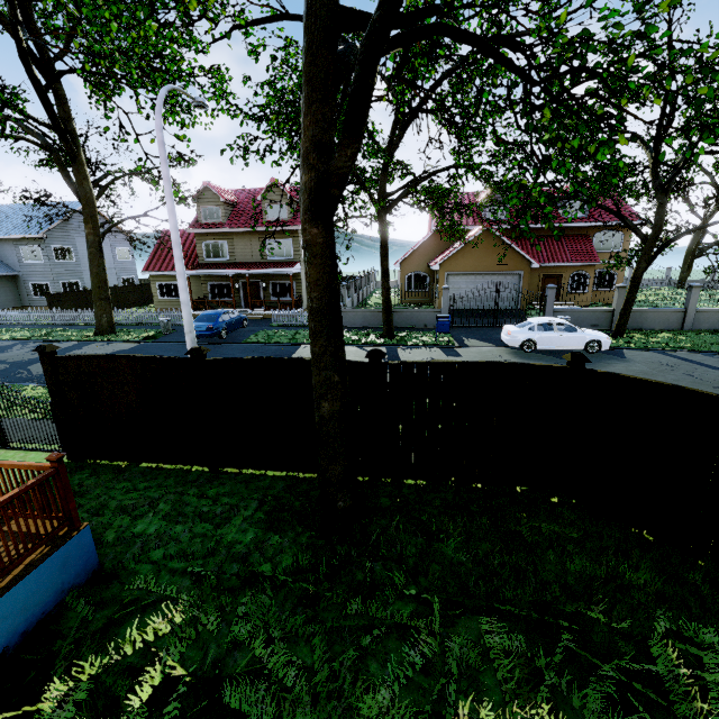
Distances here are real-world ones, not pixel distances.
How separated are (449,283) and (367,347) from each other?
10589mm

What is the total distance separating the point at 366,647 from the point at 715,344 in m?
21.4

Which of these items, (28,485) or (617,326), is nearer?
(28,485)

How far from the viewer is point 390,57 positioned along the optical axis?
298 inches

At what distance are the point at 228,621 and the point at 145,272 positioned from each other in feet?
101

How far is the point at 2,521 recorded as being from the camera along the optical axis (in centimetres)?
491

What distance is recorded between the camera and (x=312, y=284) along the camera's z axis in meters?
4.97

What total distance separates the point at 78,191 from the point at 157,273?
929 cm

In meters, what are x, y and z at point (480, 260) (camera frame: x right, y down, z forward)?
(8.26, -6.80, 24.58)

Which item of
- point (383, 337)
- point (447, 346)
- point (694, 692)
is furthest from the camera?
point (383, 337)

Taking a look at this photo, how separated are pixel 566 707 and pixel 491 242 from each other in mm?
24563

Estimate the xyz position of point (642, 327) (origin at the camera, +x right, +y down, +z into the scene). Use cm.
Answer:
(1611, -183, 2050)

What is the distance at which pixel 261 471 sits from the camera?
7473mm

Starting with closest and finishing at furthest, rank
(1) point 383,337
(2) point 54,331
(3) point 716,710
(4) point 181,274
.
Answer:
(3) point 716,710, (4) point 181,274, (1) point 383,337, (2) point 54,331

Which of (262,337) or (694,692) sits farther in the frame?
(262,337)

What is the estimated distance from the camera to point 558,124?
511 cm

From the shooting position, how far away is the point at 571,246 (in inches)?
1105

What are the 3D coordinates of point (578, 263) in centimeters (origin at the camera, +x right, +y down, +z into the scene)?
(1647, -724, 2709)

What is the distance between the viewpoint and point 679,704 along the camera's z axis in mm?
3400

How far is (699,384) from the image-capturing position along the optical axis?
39.9 feet

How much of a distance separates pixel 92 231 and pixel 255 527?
859 inches

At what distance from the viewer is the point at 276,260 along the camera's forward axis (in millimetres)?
26594

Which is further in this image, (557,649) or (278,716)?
(557,649)
